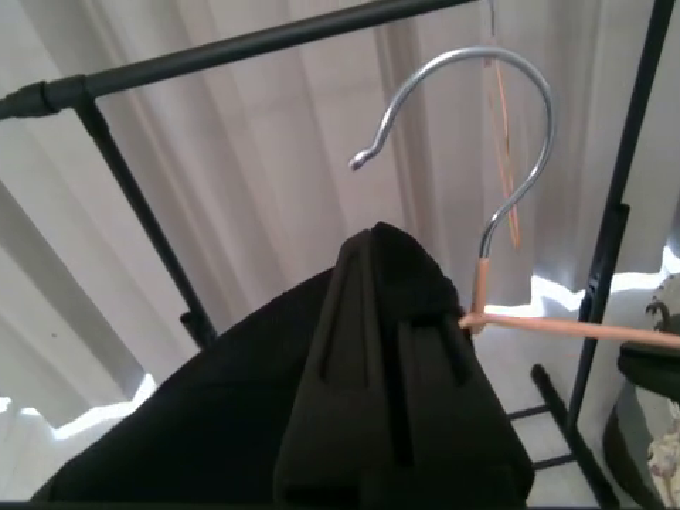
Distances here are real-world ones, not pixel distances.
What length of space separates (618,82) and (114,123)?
1171 mm

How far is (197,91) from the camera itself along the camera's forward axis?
3.214 feet

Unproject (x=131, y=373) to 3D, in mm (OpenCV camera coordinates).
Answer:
(-683, 387, 1490)

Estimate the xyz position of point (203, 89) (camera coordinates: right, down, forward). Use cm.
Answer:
(-29.3, -35.4, 98.1)

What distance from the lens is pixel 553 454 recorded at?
46.17 inches

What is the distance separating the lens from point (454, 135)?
1.114m

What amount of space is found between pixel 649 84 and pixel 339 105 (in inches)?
23.63

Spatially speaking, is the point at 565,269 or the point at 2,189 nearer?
the point at 2,189

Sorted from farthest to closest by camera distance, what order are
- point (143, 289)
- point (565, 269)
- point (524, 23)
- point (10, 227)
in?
point (565, 269), point (143, 289), point (10, 227), point (524, 23)

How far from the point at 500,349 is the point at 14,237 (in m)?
1.384

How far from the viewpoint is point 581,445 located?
1.144 metres

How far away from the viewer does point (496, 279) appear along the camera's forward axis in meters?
1.428

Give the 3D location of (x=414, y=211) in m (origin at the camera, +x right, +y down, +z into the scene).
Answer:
(0.201, -0.116, 1.246)

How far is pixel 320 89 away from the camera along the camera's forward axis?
100.4 cm

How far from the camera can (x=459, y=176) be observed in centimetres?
118.8

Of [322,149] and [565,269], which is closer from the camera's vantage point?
[322,149]

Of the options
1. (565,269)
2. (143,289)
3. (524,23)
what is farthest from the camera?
(565,269)

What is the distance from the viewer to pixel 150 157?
1061mm

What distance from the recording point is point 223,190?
44.77 inches

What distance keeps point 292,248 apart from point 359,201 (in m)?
0.226

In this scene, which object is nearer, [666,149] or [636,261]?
[666,149]

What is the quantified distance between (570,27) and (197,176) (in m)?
0.905

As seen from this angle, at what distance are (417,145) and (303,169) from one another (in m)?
0.281
